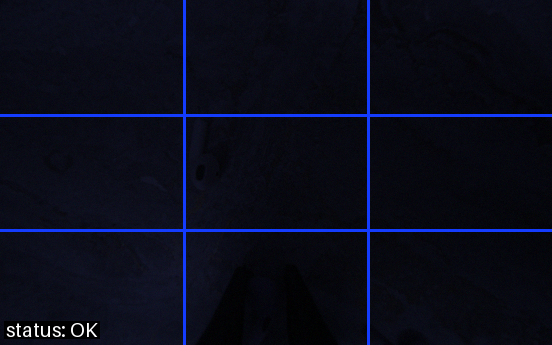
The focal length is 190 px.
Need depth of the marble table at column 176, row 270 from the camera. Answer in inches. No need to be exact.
Estimated at 4 inches.
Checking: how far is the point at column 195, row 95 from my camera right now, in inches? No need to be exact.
The camera is 4 inches from the point at column 195, row 95.
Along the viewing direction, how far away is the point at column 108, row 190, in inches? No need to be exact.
Roughly 4 inches.
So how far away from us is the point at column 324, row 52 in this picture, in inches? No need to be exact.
About 4 inches from the camera.
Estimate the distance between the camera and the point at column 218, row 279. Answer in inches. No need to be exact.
It's about 4 inches away.
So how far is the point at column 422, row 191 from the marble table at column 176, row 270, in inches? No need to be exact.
My estimate is 5 inches.
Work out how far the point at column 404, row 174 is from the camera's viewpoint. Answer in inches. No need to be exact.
Around 4 inches.
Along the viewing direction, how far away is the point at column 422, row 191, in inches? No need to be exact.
Close to 4 inches.
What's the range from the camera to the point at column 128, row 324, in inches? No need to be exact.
Roughly 4 inches from the viewpoint.
